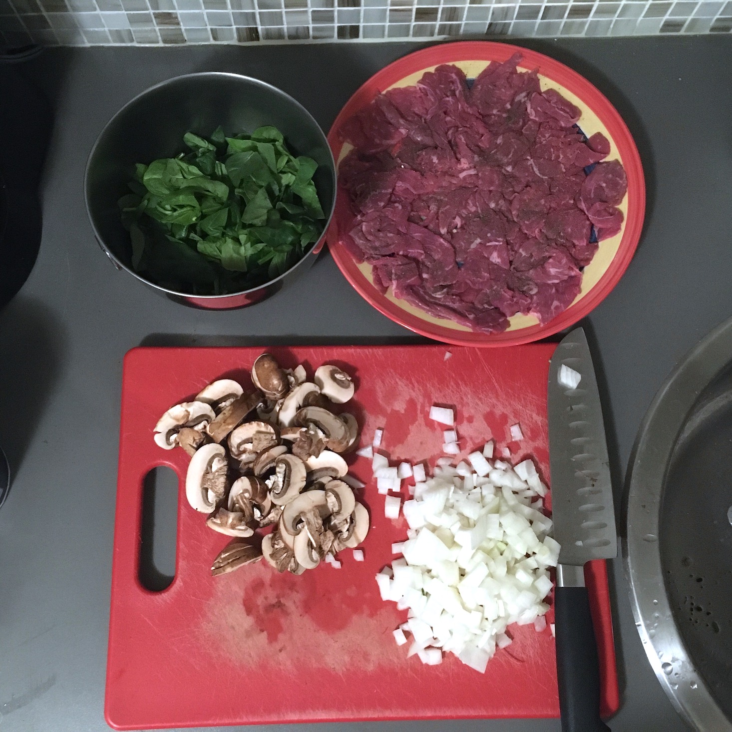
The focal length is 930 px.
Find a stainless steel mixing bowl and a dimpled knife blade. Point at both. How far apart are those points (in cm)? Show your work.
Stainless steel mixing bowl: pixel (166, 138), depth ≈ 72.1 cm
Dimpled knife blade: pixel (579, 460), depth ≈ 72.0 cm
Gap in the image plane ≈ 40.7 cm
Depth gap = 72.1 - 72.0 = 0.1 cm
Straight-line distance = √(gap in the image plane² + depth gap²) = √(40.7² + 0.1²) = 40.7 cm
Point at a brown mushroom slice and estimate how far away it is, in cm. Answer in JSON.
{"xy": [206, 477], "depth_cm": 70.2}
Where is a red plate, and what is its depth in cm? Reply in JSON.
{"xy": [587, 122], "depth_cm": 75.8}
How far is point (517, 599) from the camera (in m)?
0.691
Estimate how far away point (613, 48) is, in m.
0.810
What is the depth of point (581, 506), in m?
0.712
